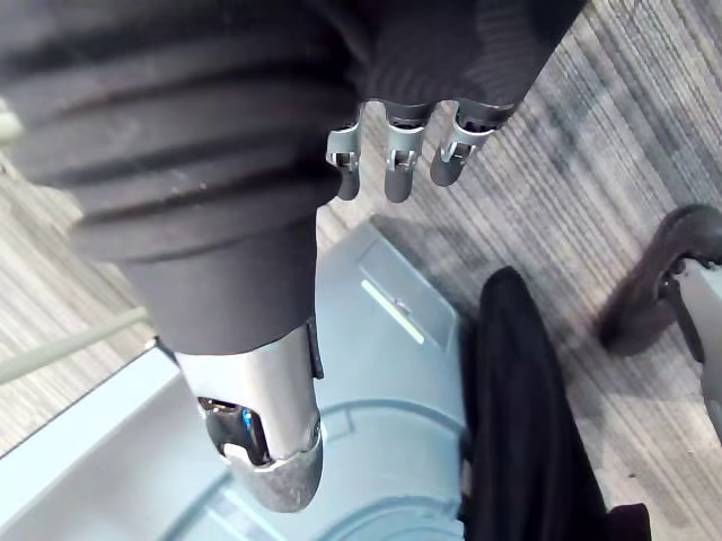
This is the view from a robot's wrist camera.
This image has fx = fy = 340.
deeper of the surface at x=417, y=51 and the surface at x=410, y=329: The surface at x=410, y=329.
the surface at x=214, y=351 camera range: 0.062 meters.
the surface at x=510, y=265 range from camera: 0.489 meters.
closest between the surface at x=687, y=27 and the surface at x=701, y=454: The surface at x=687, y=27.
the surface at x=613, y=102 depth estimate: 0.398 meters.
